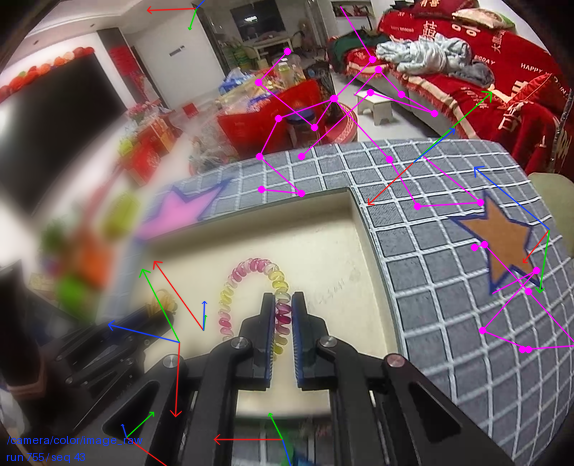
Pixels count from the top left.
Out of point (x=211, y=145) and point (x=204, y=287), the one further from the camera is point (x=211, y=145).
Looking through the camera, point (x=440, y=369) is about 0.129 m away.
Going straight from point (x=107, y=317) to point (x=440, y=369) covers 0.446 m.
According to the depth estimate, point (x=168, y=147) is 2.102 m from the camera.
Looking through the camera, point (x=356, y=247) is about 0.222 m away.
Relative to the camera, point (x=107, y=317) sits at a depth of 0.266 m.
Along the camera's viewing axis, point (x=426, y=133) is 1.104 m out.
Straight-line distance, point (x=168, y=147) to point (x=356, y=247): 2.572 m.
